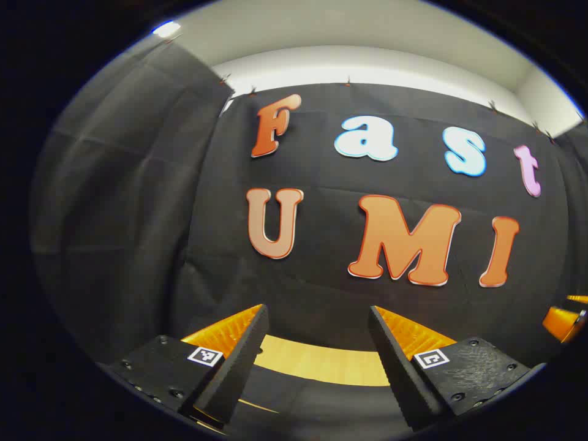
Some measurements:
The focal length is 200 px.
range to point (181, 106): 0.82 metres
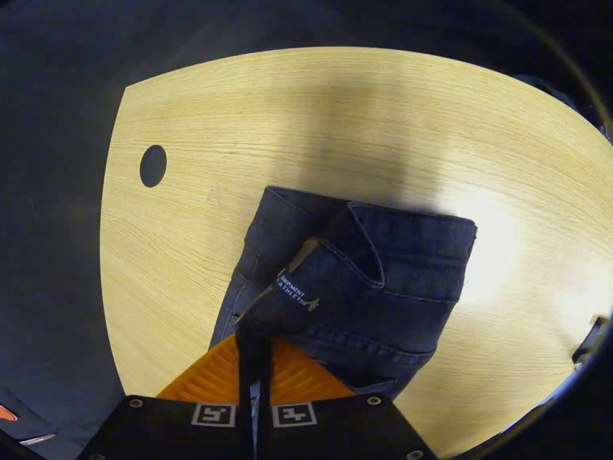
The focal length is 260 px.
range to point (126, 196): 0.28 metres
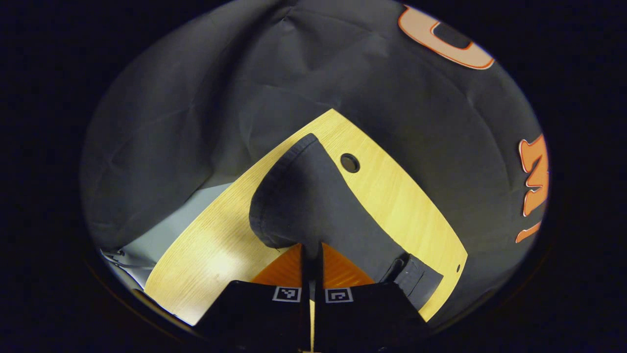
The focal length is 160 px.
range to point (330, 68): 0.41 metres
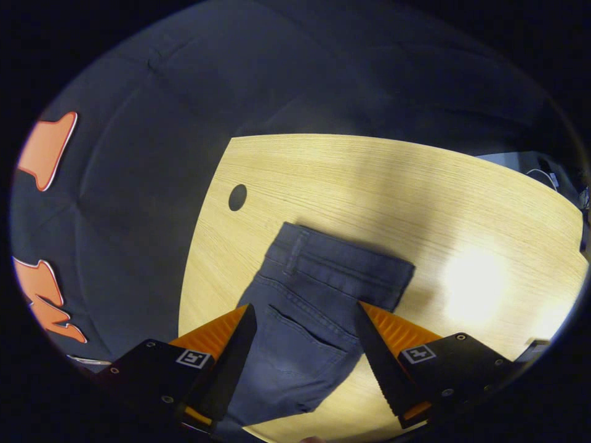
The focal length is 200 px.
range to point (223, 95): 0.34 metres
